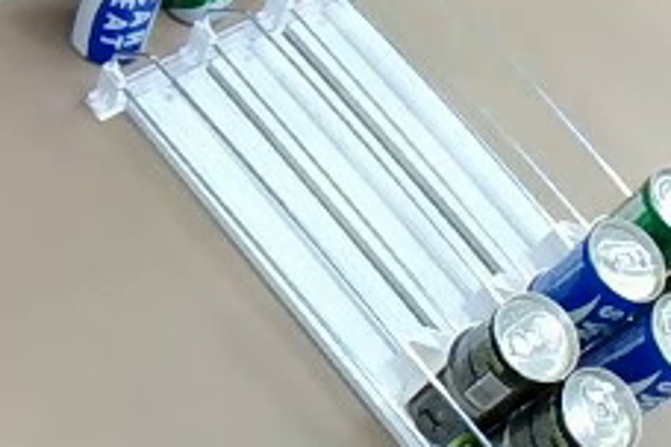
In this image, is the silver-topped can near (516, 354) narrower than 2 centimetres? no
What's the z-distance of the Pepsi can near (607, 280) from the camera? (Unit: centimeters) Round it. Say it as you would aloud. fifty-five centimetres
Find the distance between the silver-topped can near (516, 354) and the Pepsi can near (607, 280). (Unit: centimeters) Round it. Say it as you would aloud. seven centimetres
